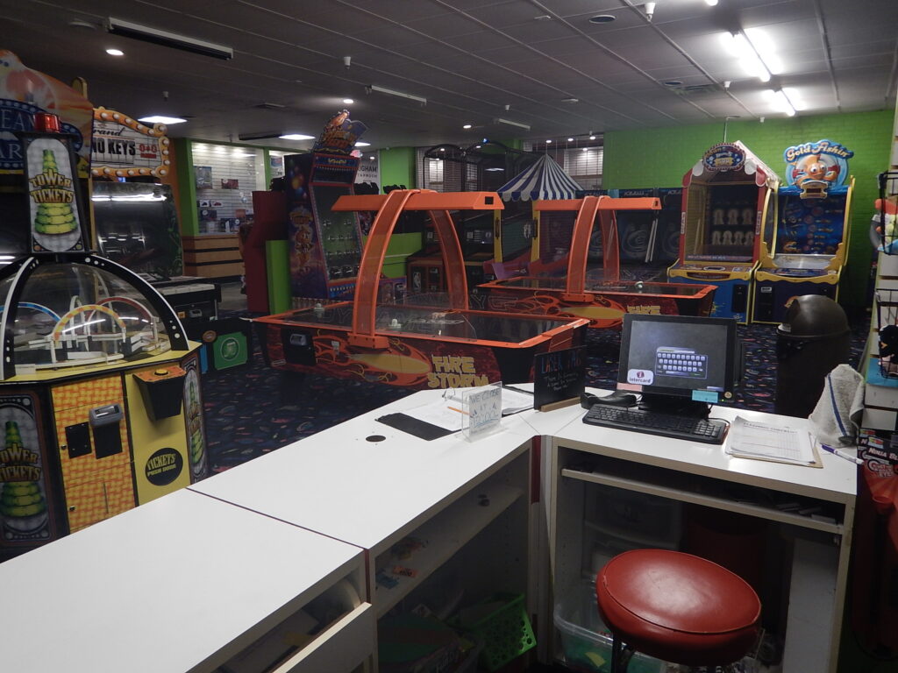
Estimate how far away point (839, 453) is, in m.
1.88
